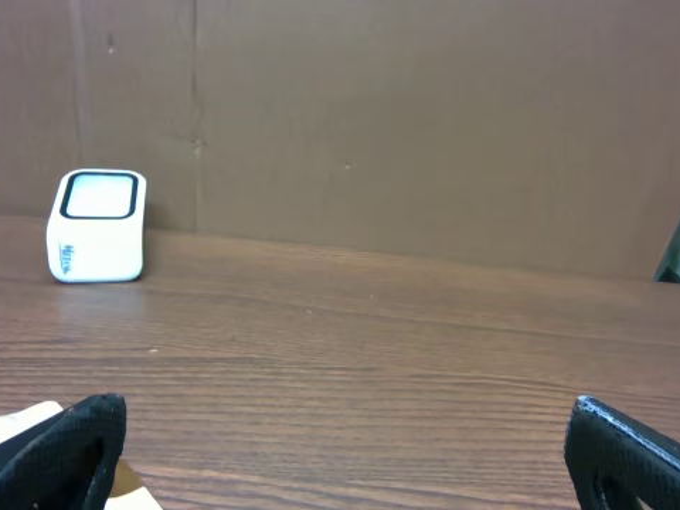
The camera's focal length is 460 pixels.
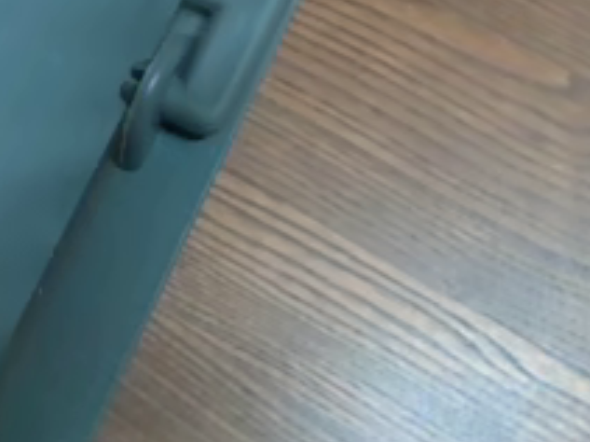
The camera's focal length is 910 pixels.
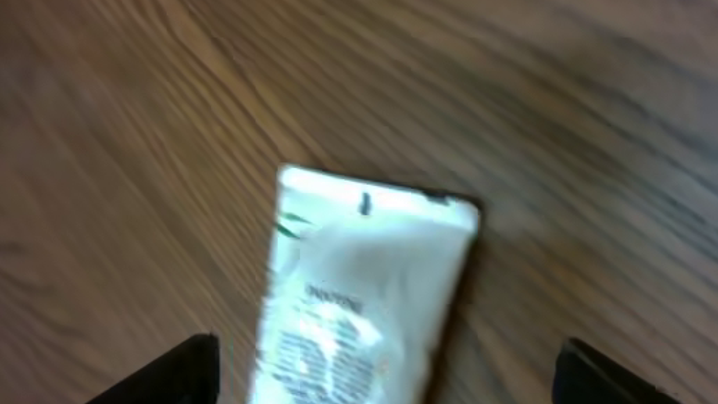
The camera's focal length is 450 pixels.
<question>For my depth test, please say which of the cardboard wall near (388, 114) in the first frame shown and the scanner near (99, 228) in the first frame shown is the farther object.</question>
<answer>the cardboard wall</answer>
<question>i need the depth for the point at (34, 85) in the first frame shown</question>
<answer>22.5 in</answer>
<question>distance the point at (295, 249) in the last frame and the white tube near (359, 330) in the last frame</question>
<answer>1.4 in</answer>
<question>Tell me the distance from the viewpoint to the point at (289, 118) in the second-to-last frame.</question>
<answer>16.6 in</answer>
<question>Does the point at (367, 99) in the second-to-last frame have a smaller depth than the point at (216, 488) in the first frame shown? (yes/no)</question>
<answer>no</answer>
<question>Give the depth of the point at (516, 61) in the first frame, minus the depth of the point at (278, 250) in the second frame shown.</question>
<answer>6.1 in</answer>
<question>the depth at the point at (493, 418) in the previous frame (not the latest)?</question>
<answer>16.0 in</answer>
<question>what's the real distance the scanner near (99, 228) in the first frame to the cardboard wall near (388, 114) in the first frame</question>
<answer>14.4 in</answer>
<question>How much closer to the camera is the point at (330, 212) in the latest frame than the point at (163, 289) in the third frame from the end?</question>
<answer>13.5 in</answer>
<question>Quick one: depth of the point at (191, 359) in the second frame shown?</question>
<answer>15.8 in</answer>
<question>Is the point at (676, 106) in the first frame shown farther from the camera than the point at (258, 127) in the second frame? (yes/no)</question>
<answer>yes</answer>
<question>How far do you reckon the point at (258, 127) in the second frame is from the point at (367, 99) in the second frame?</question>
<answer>2.1 in</answer>
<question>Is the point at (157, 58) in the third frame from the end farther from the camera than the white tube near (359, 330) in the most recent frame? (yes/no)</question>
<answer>yes</answer>
